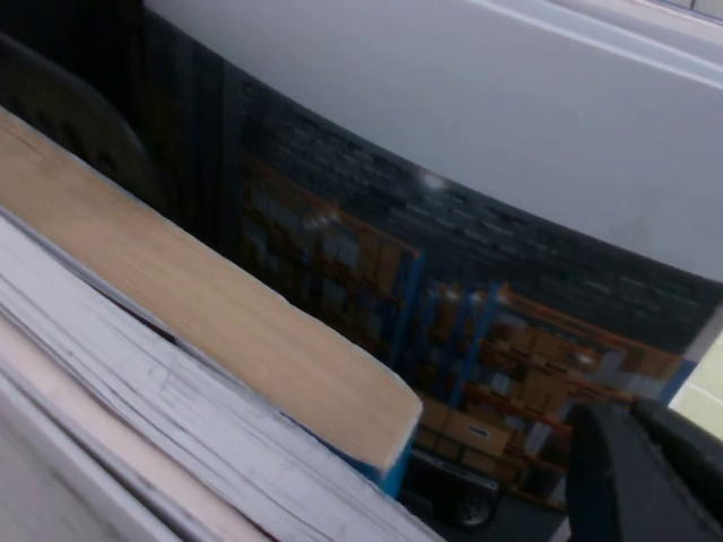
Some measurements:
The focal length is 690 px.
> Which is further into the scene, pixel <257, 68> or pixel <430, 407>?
Pixel <430, 407>
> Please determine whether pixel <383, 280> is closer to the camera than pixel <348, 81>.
No
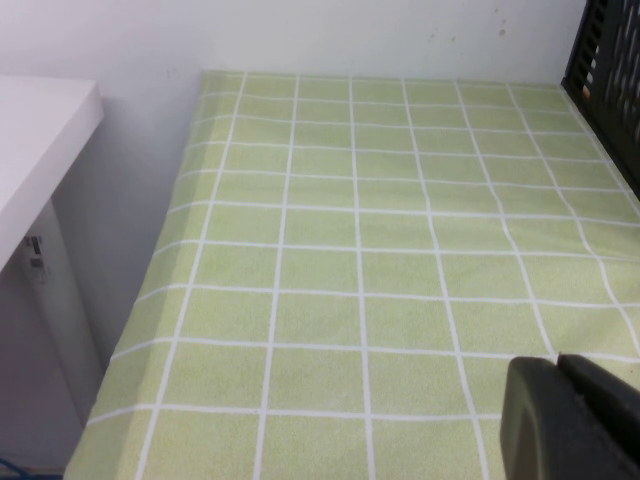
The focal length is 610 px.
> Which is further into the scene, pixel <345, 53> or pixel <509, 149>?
Pixel <345, 53>
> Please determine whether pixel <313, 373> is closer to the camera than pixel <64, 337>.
Yes
